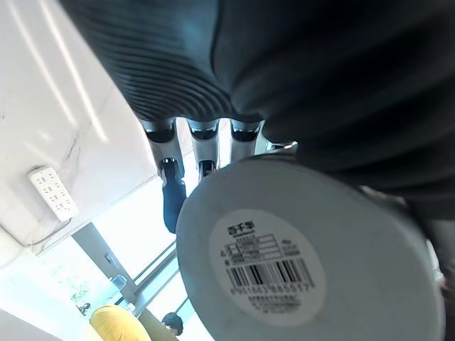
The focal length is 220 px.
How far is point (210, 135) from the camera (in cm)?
11.4
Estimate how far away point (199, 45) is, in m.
0.06
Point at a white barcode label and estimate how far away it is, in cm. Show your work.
Position in the image: (266, 258)
Edges: (220, 220), (315, 315)
Size in the image = sqrt((315 - 220)**2 + (315 - 220)**2) = 134 px
True size ~ 4.8 cm
Distance = focal length * true size / size in the image = 220 * 4.8 / 134 = 7.9 cm
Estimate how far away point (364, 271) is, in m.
0.07
